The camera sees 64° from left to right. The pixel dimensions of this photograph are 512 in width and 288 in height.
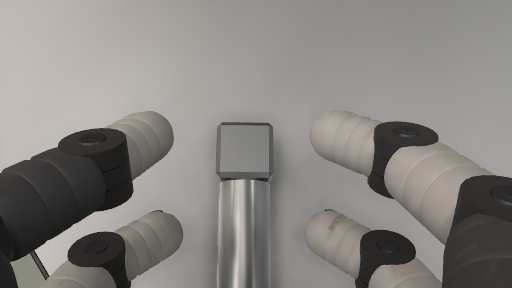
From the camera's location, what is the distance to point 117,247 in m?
0.12

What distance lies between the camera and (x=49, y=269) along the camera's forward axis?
0.18 meters

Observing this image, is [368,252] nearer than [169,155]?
Yes

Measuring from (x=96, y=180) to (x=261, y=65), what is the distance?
12.9 centimetres

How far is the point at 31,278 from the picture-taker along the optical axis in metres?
0.98

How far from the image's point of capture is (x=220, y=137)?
0.563ft

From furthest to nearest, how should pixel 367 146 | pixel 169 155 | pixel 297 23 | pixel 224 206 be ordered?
pixel 297 23 > pixel 169 155 > pixel 224 206 > pixel 367 146

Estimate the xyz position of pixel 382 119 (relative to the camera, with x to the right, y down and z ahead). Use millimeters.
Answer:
(62, -12, 201)

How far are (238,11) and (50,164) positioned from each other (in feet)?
0.49

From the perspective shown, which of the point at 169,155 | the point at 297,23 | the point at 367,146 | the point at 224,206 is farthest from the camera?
the point at 297,23

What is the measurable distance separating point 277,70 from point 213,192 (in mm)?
69

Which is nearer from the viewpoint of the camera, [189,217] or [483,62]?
[189,217]

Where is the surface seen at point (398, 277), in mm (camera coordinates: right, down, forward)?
(39, 36, 111)

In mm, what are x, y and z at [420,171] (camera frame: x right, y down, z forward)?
(37, 6, 93)

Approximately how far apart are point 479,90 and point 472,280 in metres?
0.17

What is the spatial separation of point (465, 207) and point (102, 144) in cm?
8.1

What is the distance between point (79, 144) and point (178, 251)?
0.10m

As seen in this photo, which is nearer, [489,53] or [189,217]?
[189,217]

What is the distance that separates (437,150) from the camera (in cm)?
9.6

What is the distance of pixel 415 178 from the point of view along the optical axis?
9.3 centimetres

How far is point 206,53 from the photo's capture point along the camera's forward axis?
20.8 cm

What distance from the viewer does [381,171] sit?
0.352 ft

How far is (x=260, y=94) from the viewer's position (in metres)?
0.20
